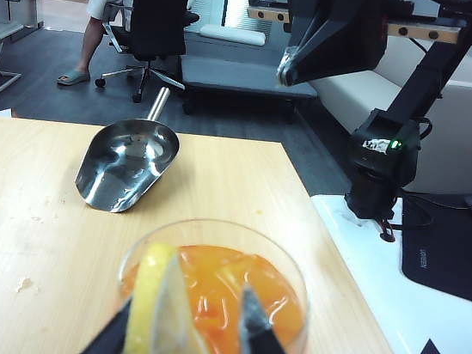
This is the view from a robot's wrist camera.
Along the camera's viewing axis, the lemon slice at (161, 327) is 9 centimetres out.
